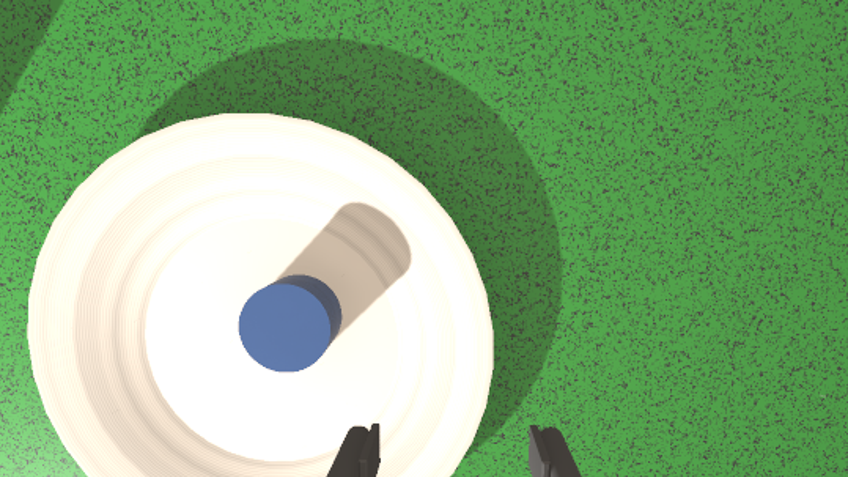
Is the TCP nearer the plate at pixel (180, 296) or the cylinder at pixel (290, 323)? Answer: the cylinder
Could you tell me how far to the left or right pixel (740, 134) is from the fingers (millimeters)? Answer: right by 155 mm
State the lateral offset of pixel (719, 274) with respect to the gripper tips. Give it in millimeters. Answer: right by 151 mm
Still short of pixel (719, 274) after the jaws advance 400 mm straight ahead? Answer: no
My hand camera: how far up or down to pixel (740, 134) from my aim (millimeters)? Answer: up by 93 mm
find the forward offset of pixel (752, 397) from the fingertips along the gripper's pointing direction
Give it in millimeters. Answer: approximately 182 mm
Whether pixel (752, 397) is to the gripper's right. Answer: yes
